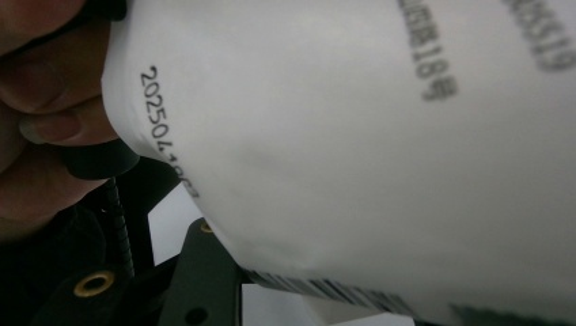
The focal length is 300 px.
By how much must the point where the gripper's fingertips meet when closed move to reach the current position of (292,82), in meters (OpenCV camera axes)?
(-0.008, -0.022, -0.063)

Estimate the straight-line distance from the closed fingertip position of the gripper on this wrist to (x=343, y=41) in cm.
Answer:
7.2

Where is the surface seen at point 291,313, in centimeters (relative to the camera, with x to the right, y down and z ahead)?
(0.3, 9.0, 17.8)

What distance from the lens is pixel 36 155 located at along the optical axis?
110mm

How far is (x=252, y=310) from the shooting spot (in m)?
0.20

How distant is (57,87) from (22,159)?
44mm

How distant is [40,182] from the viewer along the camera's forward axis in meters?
0.11

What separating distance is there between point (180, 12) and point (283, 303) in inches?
6.83

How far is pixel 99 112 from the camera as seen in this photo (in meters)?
0.10

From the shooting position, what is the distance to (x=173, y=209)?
1.199 feet

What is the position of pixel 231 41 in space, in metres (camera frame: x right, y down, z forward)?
(-0.010, -0.023, 0.054)

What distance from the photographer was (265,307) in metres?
0.19

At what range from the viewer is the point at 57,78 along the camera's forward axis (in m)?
0.08

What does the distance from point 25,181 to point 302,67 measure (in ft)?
0.39

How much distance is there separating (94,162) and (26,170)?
0.080 ft

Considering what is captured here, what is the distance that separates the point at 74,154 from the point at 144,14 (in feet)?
0.23

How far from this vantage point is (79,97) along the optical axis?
9.0cm

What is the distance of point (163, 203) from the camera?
1.300 feet

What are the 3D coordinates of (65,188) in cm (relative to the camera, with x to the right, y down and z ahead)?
(-8.9, 1.0, 11.7)

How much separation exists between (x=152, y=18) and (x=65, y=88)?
43 millimetres
